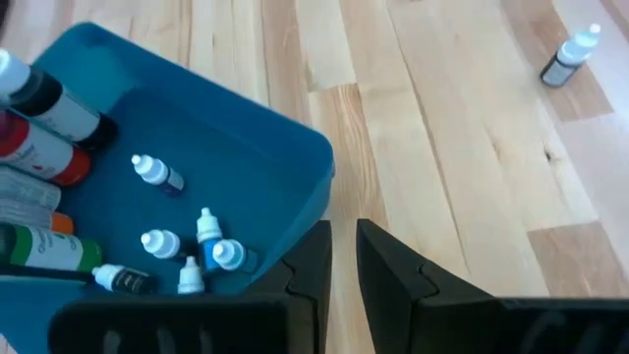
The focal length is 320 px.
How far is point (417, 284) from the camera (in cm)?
6.3
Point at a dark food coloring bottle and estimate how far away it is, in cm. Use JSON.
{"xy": [575, 50], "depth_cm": 21.5}
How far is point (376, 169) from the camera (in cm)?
24.2
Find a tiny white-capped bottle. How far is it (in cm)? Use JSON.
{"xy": [158, 175], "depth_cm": 22.9}
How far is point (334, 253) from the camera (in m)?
0.23
